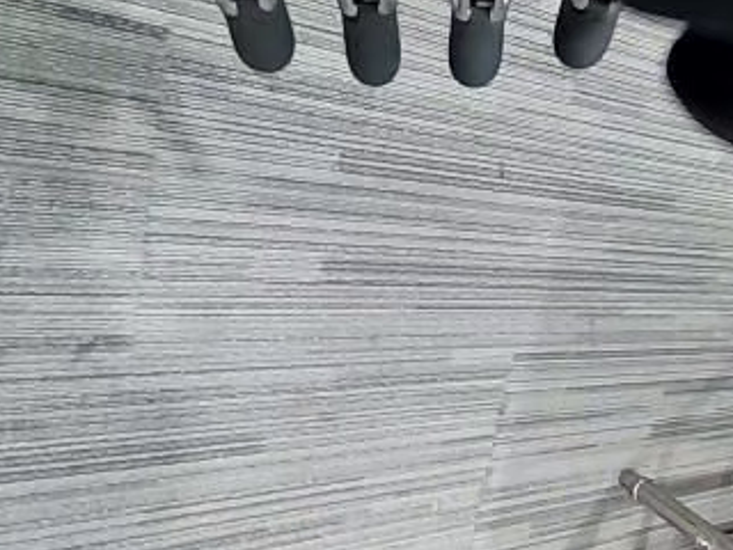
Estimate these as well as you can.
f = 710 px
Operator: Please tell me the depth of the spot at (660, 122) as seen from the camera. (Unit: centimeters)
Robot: 86.9
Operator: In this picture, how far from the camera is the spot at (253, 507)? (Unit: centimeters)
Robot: 80.6
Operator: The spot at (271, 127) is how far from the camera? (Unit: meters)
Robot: 0.673
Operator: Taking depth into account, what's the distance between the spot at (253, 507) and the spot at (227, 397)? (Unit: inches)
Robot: 5.4
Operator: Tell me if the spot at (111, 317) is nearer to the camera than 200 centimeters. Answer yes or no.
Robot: Yes
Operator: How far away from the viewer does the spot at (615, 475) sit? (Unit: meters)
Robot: 1.059
